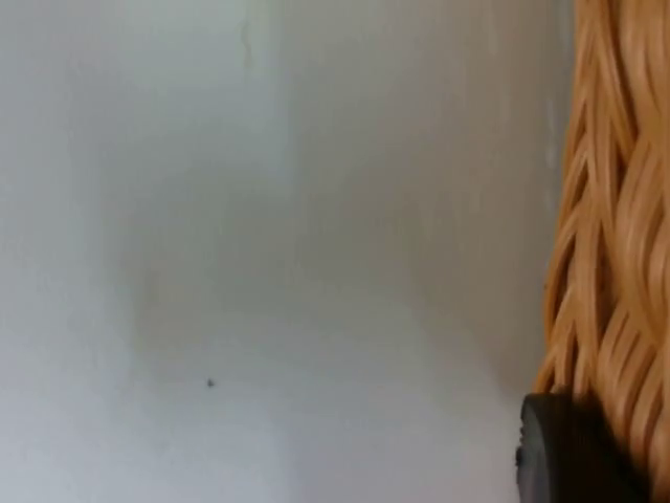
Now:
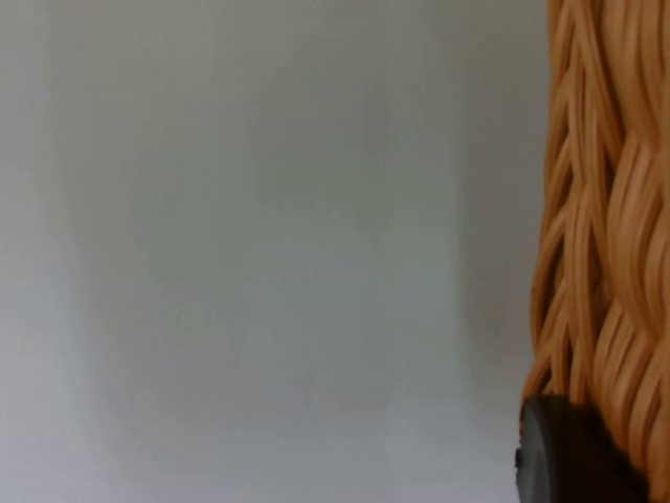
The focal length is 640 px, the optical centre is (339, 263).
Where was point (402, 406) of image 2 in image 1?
out of view
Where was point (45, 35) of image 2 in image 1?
out of view
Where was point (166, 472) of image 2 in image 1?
out of view
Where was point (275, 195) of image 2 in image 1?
out of view
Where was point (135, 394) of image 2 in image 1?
out of view
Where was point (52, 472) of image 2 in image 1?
out of view
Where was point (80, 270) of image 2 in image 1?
out of view
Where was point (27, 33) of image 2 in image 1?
out of view
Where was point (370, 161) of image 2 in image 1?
out of view
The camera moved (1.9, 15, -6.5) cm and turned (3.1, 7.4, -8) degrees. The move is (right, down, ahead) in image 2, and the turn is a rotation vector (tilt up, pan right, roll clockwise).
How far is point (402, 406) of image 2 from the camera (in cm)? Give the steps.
Match in image 1: out of view, so can't triangulate
Estimated depth ~ 26.2 cm
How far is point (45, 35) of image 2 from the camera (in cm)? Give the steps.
Match in image 1: out of view, so can't triangulate
Estimated depth ~ 19.1 cm
